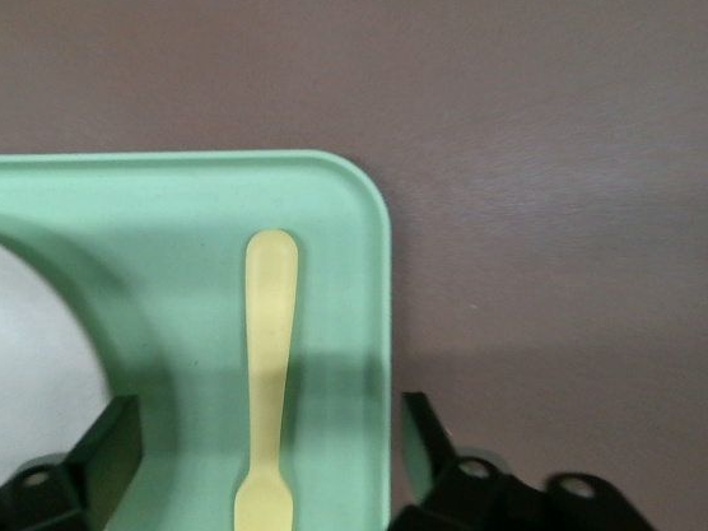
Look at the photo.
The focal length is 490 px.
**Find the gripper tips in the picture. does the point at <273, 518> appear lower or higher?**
lower

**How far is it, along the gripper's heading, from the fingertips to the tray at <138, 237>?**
64 mm

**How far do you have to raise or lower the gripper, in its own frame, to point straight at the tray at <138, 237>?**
up 48 mm

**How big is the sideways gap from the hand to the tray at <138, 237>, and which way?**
left 63 mm

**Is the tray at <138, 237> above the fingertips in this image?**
yes

